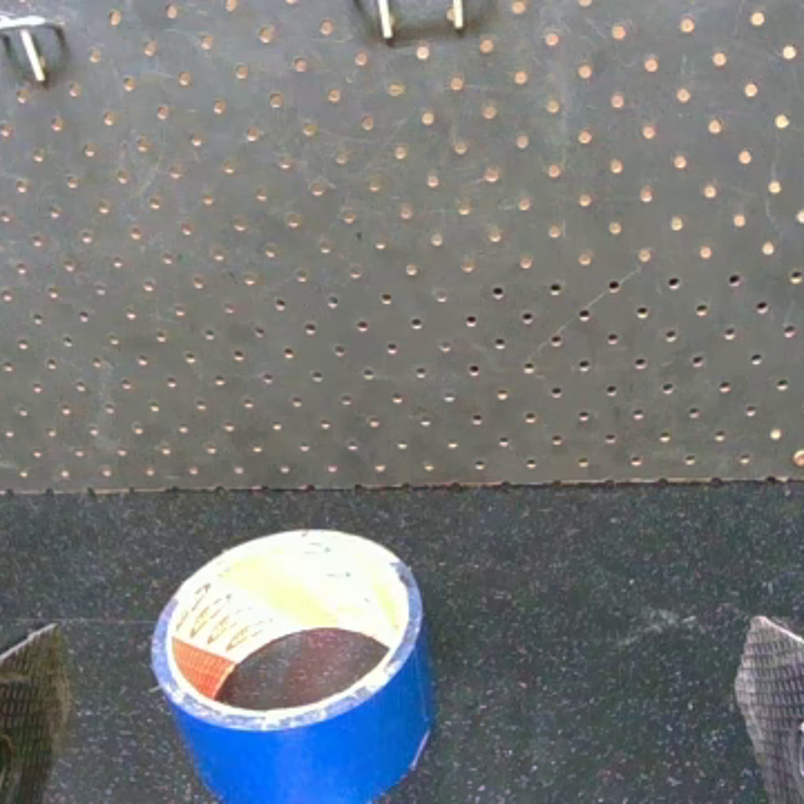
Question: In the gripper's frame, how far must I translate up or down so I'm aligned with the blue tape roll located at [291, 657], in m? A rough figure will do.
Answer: 0.15 meters down

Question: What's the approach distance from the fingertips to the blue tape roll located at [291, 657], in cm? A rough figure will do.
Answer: ~14 centimeters

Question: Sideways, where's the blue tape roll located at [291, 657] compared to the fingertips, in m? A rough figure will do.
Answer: 0.05 meters to the left

